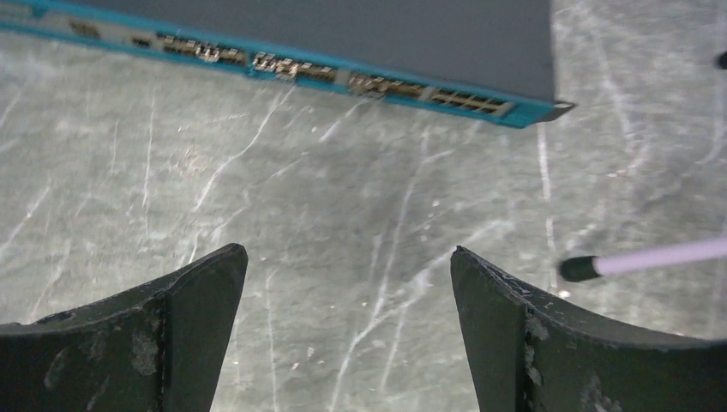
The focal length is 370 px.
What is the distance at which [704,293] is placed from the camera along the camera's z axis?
322 millimetres

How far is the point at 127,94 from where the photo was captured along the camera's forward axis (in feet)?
0.87

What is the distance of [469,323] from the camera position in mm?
123

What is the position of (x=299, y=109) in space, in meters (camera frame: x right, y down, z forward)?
(-0.049, -0.077, 0.288)

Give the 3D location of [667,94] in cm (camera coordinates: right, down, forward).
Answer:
(30.3, -11.3, 36.4)

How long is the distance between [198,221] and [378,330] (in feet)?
0.48

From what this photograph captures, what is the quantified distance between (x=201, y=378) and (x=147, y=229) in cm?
17.5

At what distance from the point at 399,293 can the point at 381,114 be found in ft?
0.47

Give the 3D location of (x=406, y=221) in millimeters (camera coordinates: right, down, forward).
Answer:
(34, 10, 285)

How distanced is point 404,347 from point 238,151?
186 mm

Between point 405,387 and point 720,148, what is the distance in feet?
1.26

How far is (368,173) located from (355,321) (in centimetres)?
11.0

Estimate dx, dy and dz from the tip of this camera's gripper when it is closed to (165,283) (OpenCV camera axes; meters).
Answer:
(-0.047, 0.003, -0.050)

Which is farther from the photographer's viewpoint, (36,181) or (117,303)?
(36,181)

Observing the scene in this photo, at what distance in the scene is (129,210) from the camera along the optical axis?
0.820 ft

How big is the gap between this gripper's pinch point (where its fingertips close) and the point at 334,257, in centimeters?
12.2

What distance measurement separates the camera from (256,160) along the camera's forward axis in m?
0.27

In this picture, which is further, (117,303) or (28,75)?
(28,75)

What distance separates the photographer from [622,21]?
0.37 metres

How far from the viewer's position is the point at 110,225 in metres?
0.25

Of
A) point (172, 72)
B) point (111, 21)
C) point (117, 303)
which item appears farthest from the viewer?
point (172, 72)

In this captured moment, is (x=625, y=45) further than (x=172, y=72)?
Yes

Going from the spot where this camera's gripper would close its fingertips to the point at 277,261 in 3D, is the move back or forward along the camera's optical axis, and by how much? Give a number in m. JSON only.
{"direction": "forward", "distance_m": 0.112}

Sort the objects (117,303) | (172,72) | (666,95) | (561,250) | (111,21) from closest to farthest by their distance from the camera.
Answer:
(117,303) → (111,21) → (172,72) → (561,250) → (666,95)

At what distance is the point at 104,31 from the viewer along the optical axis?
0.25 metres

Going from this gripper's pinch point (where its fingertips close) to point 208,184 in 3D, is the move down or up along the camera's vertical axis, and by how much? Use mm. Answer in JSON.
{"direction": "up", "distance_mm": 35}

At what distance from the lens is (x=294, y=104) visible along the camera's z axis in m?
0.29
